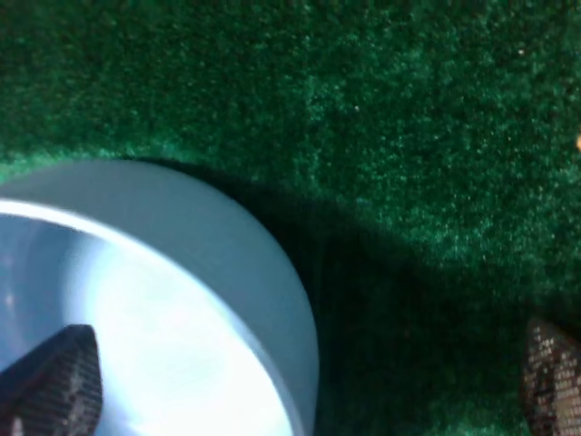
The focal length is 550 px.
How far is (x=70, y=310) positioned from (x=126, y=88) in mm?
74

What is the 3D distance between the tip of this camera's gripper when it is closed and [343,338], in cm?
4.5

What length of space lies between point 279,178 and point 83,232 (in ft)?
0.203

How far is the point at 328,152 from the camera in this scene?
0.471ft

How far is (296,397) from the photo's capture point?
0.107m

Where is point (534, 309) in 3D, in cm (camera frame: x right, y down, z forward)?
(6.7, 2.4, 15.0)

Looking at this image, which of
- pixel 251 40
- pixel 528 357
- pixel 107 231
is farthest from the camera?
pixel 251 40

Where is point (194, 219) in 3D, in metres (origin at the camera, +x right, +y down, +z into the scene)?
(-0.020, 0.000, 0.115)

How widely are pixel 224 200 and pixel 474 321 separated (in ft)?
0.254

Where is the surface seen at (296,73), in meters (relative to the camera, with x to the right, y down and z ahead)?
(0.002, -0.037, 0.138)

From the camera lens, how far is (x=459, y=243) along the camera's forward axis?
0.480ft

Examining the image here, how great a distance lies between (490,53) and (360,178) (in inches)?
1.67

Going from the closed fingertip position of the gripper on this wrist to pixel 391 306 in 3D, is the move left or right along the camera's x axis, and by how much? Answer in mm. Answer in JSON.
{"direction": "right", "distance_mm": 25}

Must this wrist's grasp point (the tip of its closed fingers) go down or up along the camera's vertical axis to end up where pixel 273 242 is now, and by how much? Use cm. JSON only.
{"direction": "up", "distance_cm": 2.5}

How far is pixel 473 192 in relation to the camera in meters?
0.141

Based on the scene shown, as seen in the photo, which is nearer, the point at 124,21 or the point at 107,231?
the point at 107,231

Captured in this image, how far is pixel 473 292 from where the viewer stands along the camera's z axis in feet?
0.494

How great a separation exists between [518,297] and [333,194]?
57 mm

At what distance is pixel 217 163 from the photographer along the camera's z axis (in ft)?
0.491

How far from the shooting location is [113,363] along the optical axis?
0.590 feet

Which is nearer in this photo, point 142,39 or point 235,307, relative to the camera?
point 235,307

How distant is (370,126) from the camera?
0.458ft

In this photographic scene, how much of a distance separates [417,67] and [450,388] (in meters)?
0.093

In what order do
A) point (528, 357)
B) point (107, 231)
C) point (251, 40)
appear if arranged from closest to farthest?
point (107, 231), point (528, 357), point (251, 40)

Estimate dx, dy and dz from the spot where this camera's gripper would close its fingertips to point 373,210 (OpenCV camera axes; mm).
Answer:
(18, -34, 27)

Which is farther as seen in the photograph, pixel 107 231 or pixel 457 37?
pixel 457 37

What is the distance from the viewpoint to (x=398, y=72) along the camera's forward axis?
0.134 metres
